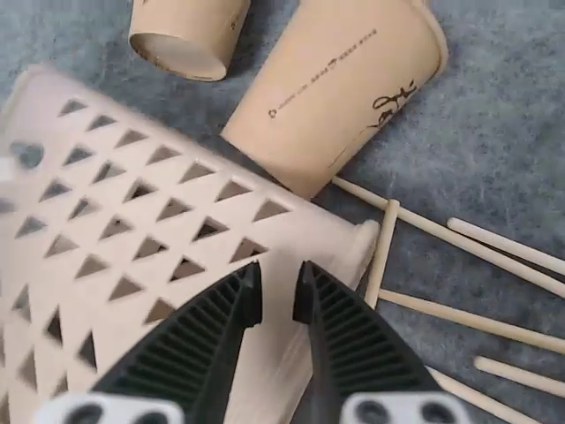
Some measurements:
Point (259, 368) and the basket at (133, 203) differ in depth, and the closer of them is point (259, 368).
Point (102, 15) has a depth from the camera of 0.258 m.
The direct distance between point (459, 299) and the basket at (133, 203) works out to 0.149 m.
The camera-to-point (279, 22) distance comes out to 0.225 m.
